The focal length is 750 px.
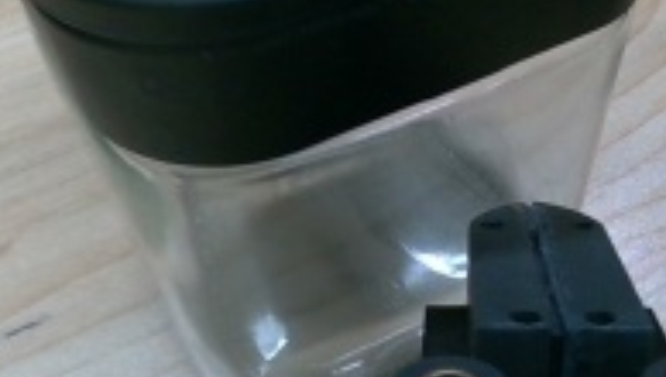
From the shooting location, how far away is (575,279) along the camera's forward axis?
8.8 centimetres

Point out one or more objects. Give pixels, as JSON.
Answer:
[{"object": "jar", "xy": [331, 262]}]

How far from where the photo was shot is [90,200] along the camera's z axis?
0.736 ft

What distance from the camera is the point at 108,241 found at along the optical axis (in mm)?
213

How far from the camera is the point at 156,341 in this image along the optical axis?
19.1 cm

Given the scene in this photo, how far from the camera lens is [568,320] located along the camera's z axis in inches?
3.13

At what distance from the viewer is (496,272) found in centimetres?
9.3

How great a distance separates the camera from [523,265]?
0.096 metres

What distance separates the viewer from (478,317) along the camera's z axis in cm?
8.2
